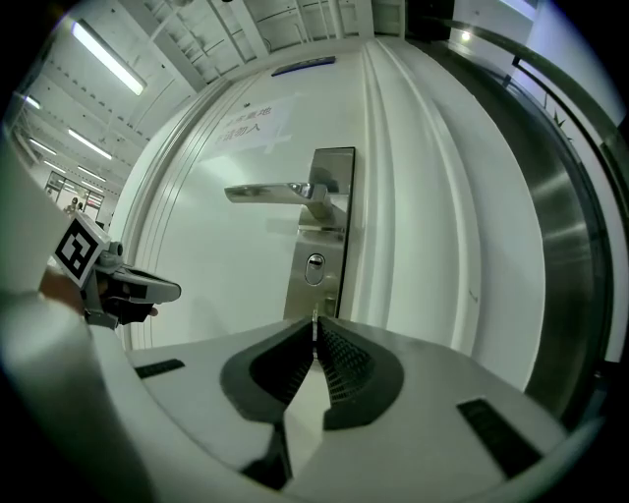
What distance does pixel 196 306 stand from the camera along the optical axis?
236mm

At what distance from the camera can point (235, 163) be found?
0.300 m

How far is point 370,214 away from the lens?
0.170 m

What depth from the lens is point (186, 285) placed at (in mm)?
254

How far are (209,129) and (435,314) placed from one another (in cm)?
82.9

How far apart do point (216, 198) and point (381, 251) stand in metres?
0.338

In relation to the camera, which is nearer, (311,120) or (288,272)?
(288,272)

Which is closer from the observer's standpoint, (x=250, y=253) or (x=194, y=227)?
(x=250, y=253)

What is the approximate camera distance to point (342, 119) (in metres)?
0.259

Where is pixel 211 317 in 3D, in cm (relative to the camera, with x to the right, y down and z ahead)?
(-18.7, 12.5, 22.0)

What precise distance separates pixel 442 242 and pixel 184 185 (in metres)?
0.617

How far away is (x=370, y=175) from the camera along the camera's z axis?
0.607ft

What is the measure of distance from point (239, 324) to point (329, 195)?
24.5 centimetres

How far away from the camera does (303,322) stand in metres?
0.095

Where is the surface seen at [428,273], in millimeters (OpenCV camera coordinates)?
(110, 25, 124)

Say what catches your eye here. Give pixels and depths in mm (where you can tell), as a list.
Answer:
- key (314, 317)
- keyhole (314, 262): 191 mm

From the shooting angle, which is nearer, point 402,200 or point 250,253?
point 402,200

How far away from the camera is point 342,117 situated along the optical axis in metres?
0.261
